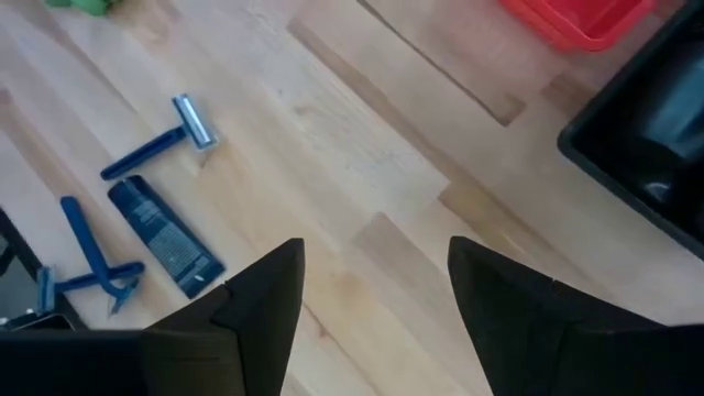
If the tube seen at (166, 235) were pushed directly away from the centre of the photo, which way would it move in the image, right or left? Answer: left
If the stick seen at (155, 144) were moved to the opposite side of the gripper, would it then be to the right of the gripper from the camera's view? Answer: yes
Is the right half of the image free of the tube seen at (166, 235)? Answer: yes
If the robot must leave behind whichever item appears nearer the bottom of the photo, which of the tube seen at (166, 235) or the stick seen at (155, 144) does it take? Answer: the stick
